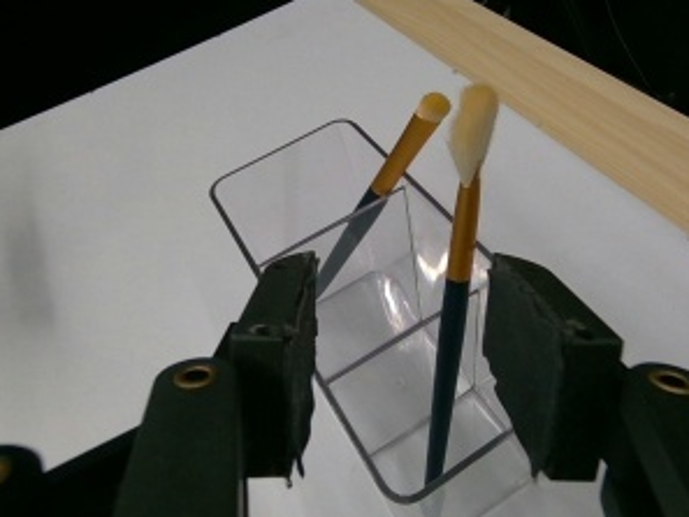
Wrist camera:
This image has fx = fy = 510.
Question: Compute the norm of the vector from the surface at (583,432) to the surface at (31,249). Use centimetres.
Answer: Just about 36.4 cm.

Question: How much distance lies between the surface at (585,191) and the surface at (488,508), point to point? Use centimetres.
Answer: roughly 18.3 cm

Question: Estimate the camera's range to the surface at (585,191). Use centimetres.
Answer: It's roughly 28.3 cm from the lens.

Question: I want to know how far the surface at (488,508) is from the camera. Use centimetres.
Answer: 18.7 cm or so.

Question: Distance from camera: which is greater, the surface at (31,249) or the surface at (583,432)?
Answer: I'd go with the surface at (31,249).

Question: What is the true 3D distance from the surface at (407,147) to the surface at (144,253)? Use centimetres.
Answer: That's roughly 21.8 cm.

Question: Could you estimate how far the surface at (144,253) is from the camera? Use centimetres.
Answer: Around 31.7 cm.

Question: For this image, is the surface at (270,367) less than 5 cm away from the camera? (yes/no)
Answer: No

